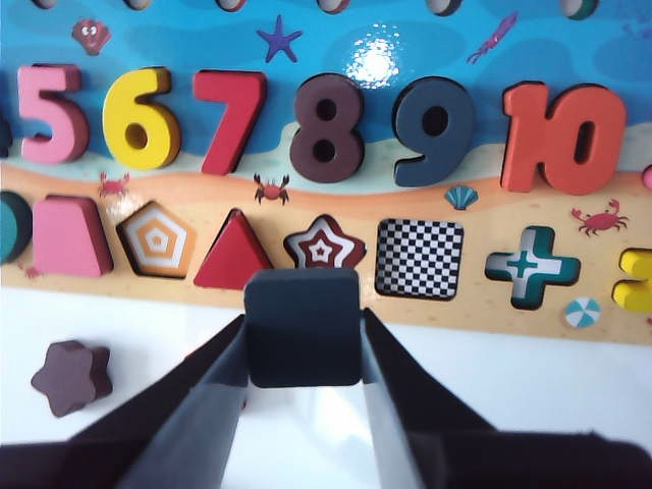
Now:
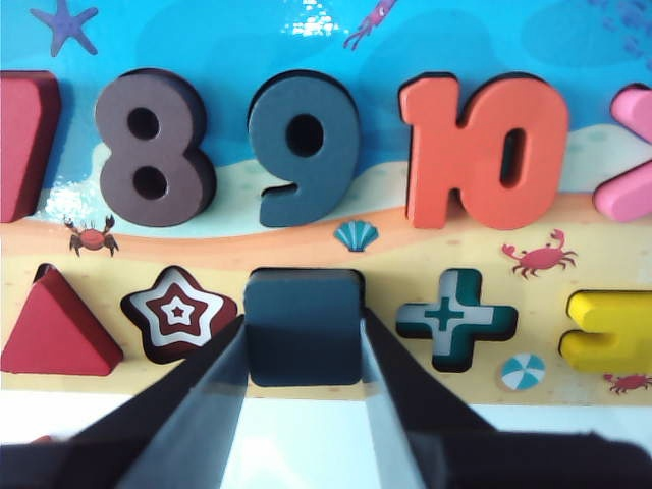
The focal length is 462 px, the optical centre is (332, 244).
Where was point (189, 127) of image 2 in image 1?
[357, 113]
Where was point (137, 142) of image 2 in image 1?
[320, 122]
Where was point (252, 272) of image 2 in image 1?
[380, 222]
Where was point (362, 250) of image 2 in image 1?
[464, 208]
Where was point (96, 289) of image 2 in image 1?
[267, 230]
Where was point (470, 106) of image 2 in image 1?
[555, 105]
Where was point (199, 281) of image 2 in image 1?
[341, 227]
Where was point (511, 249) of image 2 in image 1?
[579, 212]
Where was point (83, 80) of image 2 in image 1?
[284, 79]
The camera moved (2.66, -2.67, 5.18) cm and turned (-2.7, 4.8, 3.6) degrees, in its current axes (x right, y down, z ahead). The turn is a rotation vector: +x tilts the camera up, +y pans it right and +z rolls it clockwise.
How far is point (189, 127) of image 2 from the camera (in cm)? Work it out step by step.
In image 1: (357, 113)
Lens distortion: small
With the camera's turn undone = (357, 113) rotated by (2.7, -4.8, -3.6) degrees = (309, 89)
Parallax in x = 309 - 189 = 120 px
Pixels from centre = 309 - 332 = -23 px
Depth = (focal length * move right - pixels from centre * move ahead) / parallax = (462 * 2.66 - (-23) * 5.18) / 120 = (1228.92 - (-119.14)) / 120 = 1348.06 / 120 = 11.2 cm
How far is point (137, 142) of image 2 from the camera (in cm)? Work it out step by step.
In image 1: (320, 122)
Lens distortion: small
With the camera's turn undone = (320, 122) rotated by (2.7, -4.8, -3.6) degrees = (272, 100)
Parallax in x = 272 - 137 = 135 px
Pixels from centre = 272 - 332 = -60 px
Depth = (focal length * move right - pixels from centre * move ahead) / parallax = (462 * 2.66 - (-60) * 5.18) / 135 = (1228.92 - (-310.8)) / 135 = 1539.72 / 135 = 11.4 cm
